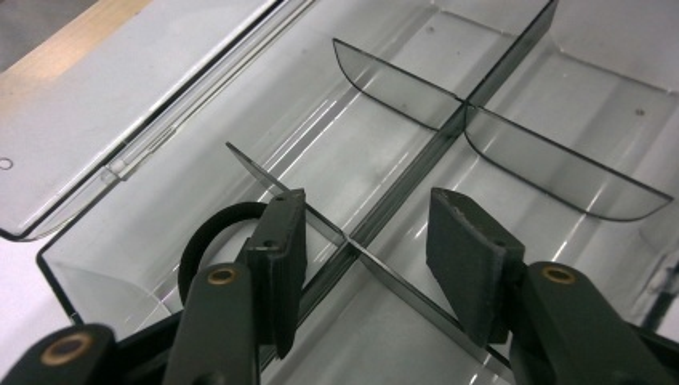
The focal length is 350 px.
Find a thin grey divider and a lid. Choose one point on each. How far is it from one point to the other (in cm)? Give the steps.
Thin grey divider: at (583, 183), depth ~ 10.6 cm
Lid: at (88, 90), depth ~ 20.1 cm
Gap across the image ~ 22.8 cm
Depth gap = 20.1 - 10.6 = 9.5 cm
Total distance = sqrt(gap across the image**2 + depth gap**2) = sqrt(22.8**2 + 9.5**2) = 24.7 cm
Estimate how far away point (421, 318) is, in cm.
10.9
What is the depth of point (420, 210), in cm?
12.4
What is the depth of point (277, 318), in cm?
6.5
